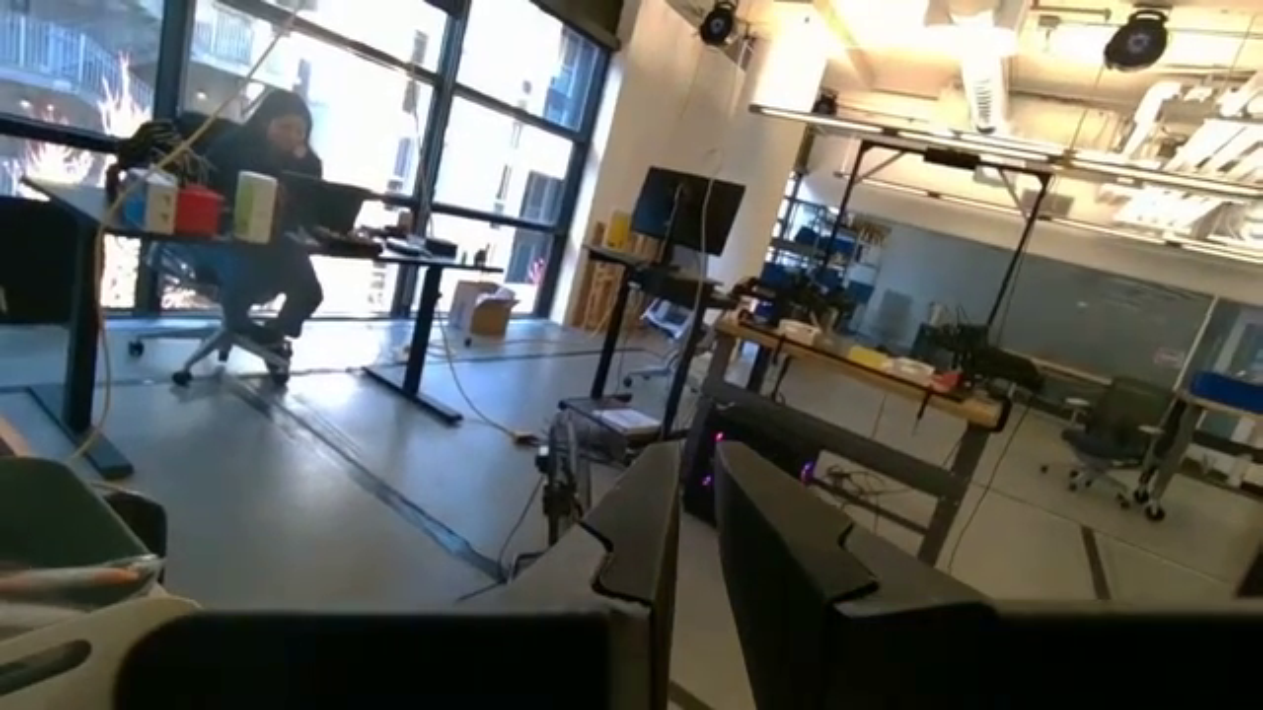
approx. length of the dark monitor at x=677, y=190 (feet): 1.7
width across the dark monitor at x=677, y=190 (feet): 1.1
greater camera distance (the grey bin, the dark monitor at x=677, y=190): dark monitor
